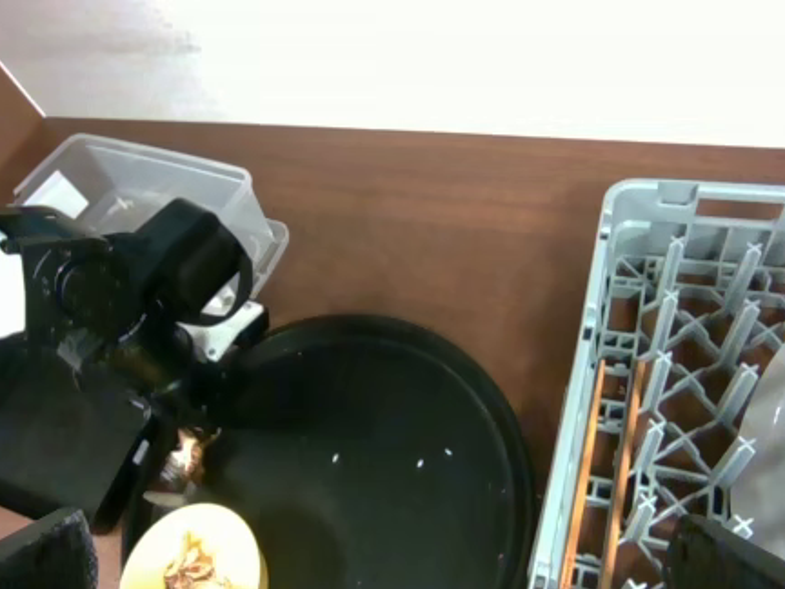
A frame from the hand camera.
Question: How far should I advance the hand so its fingertips are level with the black tray seen at x=369, y=462? Give it in millimeters.
Answer: 355 mm

Question: How far laterally do the gripper fingers have to travel to be aligned with the black tray seen at x=369, y=462? Give it in millimeters.
Answer: left 4 mm

